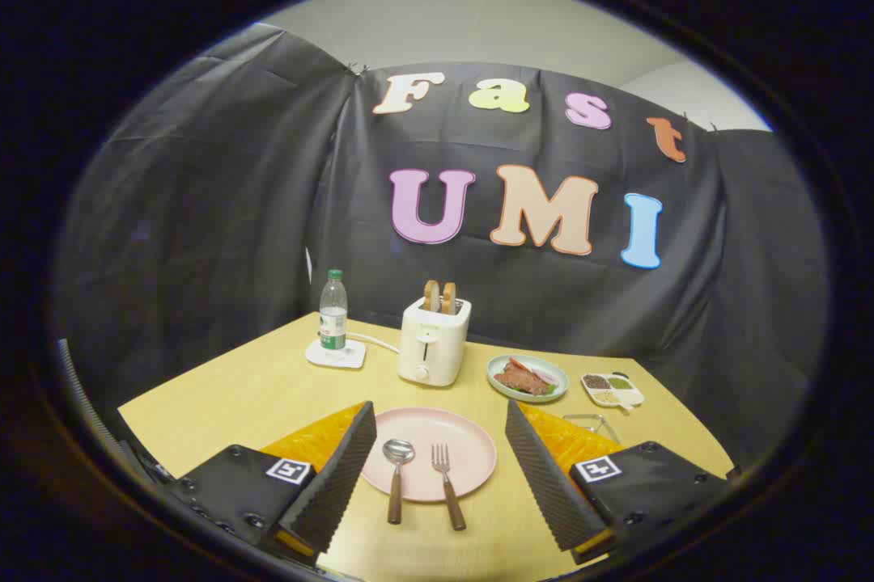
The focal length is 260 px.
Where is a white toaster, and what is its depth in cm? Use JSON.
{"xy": [432, 338], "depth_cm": 48.4}
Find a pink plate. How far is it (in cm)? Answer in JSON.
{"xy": [429, 427], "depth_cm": 38.9}
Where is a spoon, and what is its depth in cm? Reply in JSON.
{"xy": [396, 447], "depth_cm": 32.4}
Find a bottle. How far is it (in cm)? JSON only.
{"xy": [332, 300], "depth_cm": 52.4}
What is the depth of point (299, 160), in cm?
72.5
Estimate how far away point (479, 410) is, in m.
0.462
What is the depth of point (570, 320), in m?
0.850
